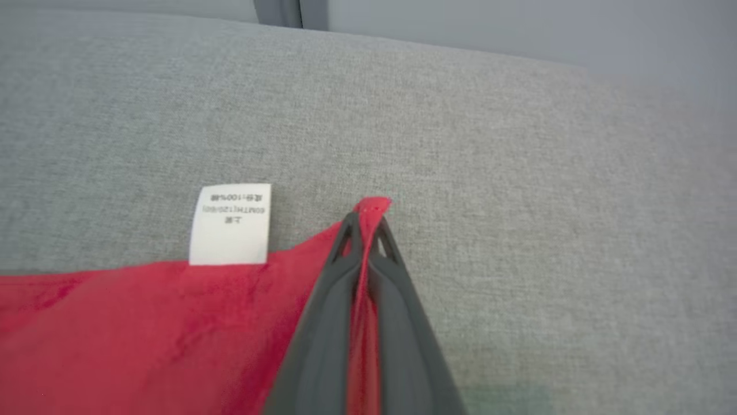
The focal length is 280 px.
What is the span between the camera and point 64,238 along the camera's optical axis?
109 mm

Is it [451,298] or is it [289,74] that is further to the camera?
[289,74]

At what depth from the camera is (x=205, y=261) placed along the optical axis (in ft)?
0.356

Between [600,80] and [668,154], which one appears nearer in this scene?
[668,154]

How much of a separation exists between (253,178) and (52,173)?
0.091 meters

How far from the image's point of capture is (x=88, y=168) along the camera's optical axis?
12.2 cm

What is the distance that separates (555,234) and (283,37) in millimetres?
183

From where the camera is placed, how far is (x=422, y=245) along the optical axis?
120mm

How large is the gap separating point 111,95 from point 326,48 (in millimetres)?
116

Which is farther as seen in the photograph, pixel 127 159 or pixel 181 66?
pixel 181 66

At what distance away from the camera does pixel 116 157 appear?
4.91 inches

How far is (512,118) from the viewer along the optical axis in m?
0.152

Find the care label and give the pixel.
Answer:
[230,223]

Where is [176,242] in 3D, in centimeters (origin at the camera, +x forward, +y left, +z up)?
(11.3, 7.7, -1.5)

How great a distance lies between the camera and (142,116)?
13.5 centimetres

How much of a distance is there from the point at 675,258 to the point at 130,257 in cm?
24.6

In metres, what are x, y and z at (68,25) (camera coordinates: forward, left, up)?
(0.160, 0.184, 0.110)

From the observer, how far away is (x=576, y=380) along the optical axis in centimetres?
10.8
